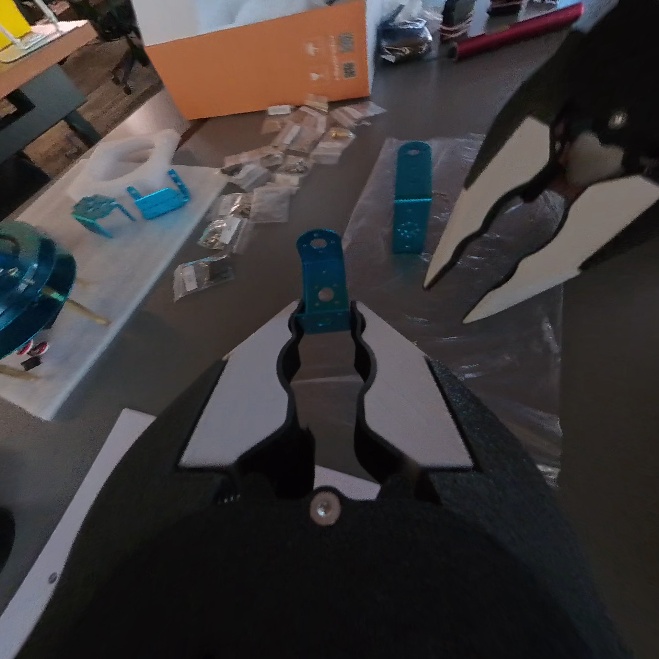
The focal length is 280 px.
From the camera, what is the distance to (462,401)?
7.9 centimetres

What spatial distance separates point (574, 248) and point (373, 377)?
0.133 meters

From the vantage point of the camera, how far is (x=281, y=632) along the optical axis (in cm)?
3.8

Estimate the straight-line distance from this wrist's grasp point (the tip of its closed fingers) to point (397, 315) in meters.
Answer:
0.080

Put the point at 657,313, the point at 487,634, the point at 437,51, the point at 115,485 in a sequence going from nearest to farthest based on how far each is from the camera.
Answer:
the point at 487,634 < the point at 115,485 < the point at 657,313 < the point at 437,51

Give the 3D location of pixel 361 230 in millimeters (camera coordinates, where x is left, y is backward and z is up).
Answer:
(-30, -261, 94)

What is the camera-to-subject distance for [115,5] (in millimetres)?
2305

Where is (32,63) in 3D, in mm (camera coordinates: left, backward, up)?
(802, -746, 718)

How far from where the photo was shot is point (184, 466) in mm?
62

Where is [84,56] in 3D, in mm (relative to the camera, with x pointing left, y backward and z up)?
(2879, -3255, 3211)

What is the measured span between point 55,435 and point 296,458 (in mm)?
196

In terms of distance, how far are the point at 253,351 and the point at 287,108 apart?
417mm

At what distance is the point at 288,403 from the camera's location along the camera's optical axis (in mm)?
77

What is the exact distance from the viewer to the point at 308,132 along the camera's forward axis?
1.143 ft

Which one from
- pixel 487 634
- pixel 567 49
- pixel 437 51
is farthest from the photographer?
pixel 437 51

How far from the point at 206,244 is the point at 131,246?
0.090 meters

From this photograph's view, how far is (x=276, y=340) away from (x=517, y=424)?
15.7 centimetres

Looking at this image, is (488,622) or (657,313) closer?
(488,622)

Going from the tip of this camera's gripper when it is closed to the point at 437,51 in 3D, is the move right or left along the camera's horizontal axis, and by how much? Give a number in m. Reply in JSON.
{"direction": "right", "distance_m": 0.153}

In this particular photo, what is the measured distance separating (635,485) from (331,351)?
7.21 inches

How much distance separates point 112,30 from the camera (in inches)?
95.17

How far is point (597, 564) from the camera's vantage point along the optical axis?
13.4 centimetres

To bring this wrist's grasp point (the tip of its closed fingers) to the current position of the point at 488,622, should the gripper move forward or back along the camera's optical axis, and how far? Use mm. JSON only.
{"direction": "back", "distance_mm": 113}

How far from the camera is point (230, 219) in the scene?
0.281 meters

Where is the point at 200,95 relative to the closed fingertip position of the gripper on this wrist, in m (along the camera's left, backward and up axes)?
(0.184, -0.241, 0.318)

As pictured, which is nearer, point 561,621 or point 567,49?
point 561,621

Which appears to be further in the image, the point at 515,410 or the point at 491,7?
the point at 491,7
